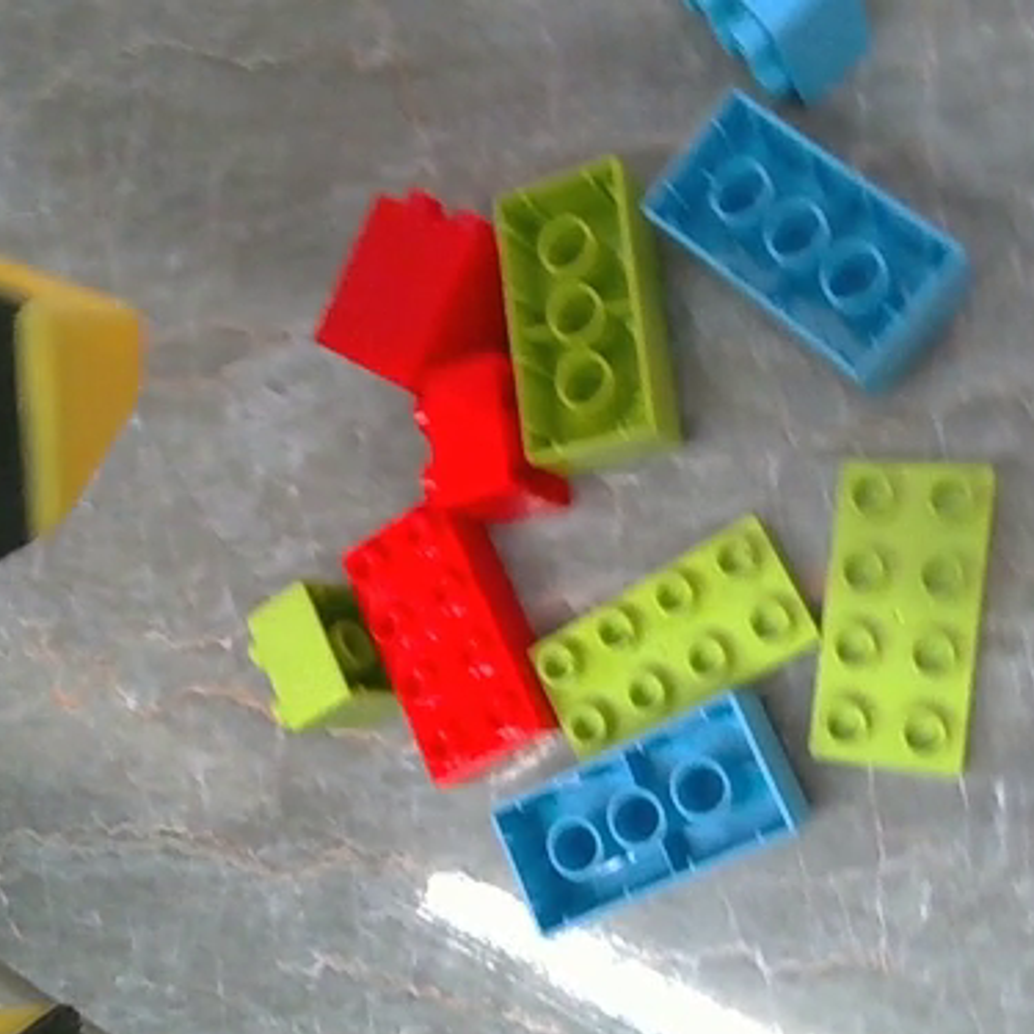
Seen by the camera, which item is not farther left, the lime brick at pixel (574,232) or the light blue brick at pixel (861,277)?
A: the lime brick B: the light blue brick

B

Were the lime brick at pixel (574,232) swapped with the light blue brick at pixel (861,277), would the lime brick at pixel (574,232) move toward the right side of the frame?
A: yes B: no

A

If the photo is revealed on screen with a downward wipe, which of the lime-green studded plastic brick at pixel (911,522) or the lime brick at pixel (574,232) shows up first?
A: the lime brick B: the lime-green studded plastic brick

A

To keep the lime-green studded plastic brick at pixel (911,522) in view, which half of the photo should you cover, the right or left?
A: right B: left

B

